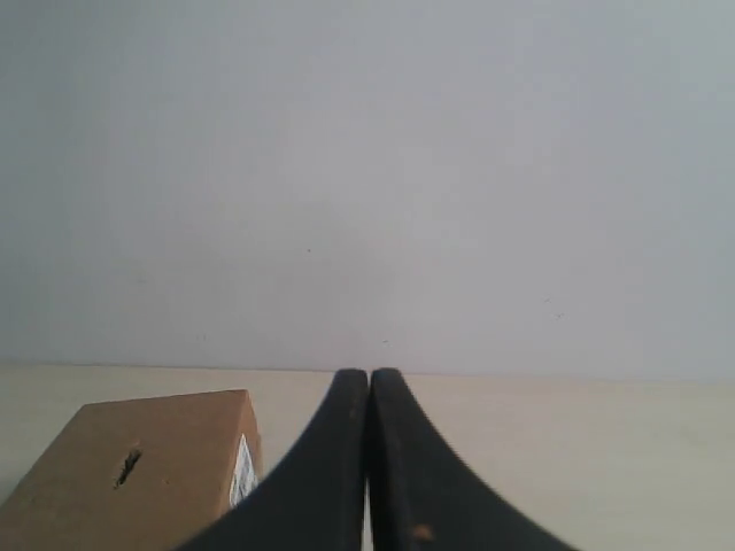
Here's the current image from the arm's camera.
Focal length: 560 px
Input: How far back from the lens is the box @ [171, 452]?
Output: I'd estimate 38.9 centimetres.
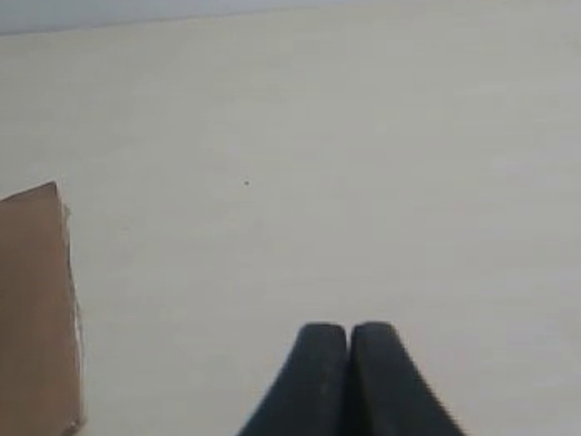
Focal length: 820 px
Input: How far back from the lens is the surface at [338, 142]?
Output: I'd estimate 51.3 centimetres.
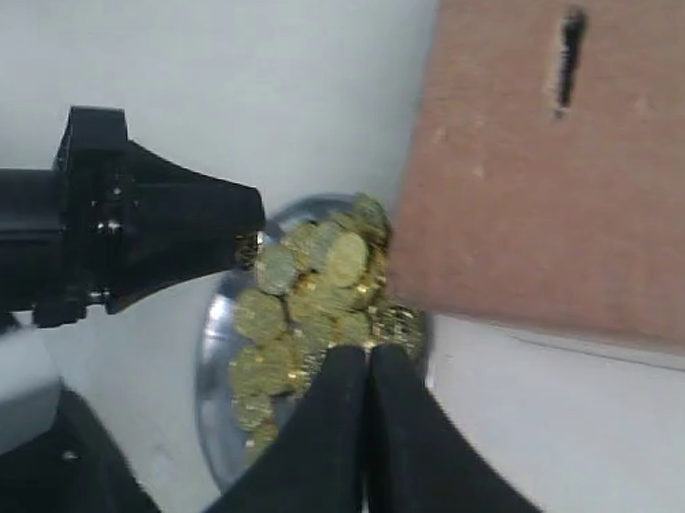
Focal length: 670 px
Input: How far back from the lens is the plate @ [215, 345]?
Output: I'd estimate 48.4 centimetres.
